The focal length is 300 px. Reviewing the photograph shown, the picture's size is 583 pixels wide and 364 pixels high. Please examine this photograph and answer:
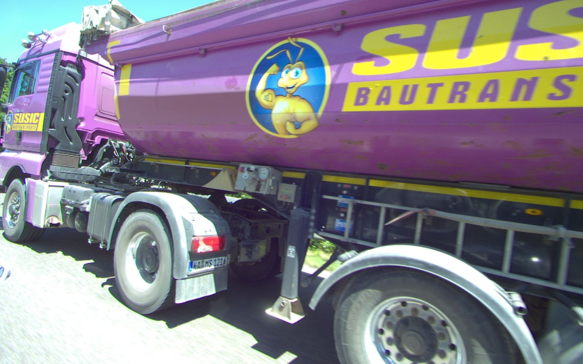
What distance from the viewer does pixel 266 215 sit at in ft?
14.2

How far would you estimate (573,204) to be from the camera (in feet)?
6.03

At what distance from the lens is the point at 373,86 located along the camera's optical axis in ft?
6.78

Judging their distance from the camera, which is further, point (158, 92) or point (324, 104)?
point (158, 92)

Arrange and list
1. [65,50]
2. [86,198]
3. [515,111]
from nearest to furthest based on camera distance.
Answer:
1. [515,111]
2. [86,198]
3. [65,50]

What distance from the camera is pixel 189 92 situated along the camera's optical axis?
119 inches

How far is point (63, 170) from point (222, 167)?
2516 mm

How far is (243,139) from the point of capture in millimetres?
2898

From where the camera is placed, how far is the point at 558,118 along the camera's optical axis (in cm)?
162

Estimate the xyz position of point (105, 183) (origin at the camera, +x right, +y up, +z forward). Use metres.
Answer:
(-2.85, 0.09, 4.55)

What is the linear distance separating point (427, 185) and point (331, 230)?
161 centimetres

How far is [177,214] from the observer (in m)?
2.89

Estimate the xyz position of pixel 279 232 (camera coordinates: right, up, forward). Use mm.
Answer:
(-145, -444, 3290)

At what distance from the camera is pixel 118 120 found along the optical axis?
465 centimetres

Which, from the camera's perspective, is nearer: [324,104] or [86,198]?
[324,104]

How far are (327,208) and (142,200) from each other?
2.73 metres

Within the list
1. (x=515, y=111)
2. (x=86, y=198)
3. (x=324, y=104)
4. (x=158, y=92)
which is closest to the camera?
(x=515, y=111)

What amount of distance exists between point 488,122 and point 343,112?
2.98 feet

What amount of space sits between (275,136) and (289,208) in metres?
1.87

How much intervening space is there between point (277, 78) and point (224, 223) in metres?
1.26

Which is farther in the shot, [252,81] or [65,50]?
[65,50]

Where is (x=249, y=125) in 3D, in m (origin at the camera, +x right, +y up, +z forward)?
(-0.39, 0.57, 2.72)

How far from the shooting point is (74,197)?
3991 mm
